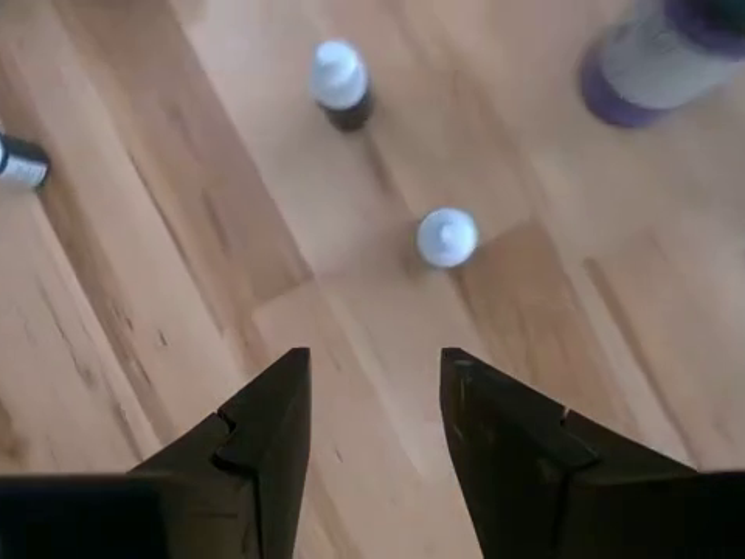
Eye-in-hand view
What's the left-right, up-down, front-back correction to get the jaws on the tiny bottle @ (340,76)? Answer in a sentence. I'd say 0.01 metres to the left, 0.06 metres up and 0.06 metres forward.
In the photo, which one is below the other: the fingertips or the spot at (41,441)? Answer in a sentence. The spot at (41,441) appears below the fingertips in the photo.
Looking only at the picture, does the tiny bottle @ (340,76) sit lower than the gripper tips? No.
